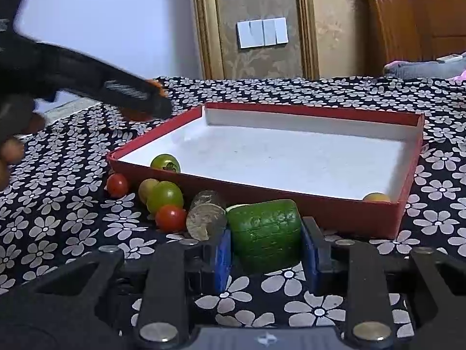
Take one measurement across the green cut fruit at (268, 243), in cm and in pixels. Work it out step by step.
True size ~ 2.5 cm
Edges: (261, 203), (273, 270)
Size in pixels = sqrt((273 - 261)**2 + (270 - 203)**2) = 68 px
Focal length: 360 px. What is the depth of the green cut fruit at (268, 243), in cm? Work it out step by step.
Distance from the camera = focal length * true size / size in pixels = 360 * 2.5 / 68 = 13.2 cm
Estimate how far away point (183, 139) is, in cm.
50.2
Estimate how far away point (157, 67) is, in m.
1.204
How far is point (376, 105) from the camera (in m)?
0.578
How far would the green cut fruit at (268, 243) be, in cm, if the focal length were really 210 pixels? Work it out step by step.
Distance from the camera = focal length * true size / size in pixels = 210 * 2.5 / 68 = 7.7 cm
